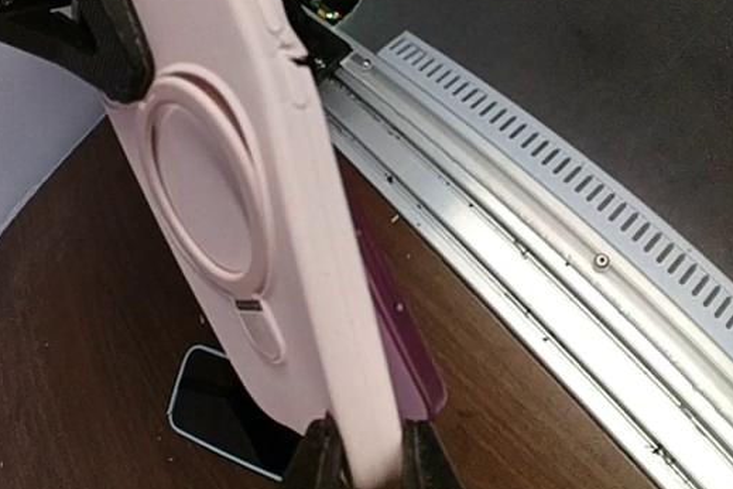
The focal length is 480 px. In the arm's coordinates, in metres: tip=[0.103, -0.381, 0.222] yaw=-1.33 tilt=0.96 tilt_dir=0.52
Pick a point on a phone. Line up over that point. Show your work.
Phone: at (213, 411)
Going straight down, the gripper lands at: (371, 443)
Offset right in the picture: about -0.205 m
Offset up in the picture: about 0.009 m
Picture right, in the arm's axes = (cos(yaw), sin(yaw)) = (cos(-1.33), sin(-1.33)) = (0.238, -0.971)
Picture up, in the arm's axes = (-sin(yaw), cos(yaw)) = (0.971, 0.238)
Move = offset right * picture right + offset up * picture up = -0.205 * (0.238, -0.971) + 0.009 * (0.971, 0.238) = (-0.040, 0.201) m
Target = tip + move = (0.103, -0.381) + (-0.040, 0.201) = (0.063, -0.180) m
Distance to move = sqrt((-0.040)^2 + 0.201^2) = 0.205 m
Lined up to begin with (within 0.02 m)? 0.205 >= 0.02, so no
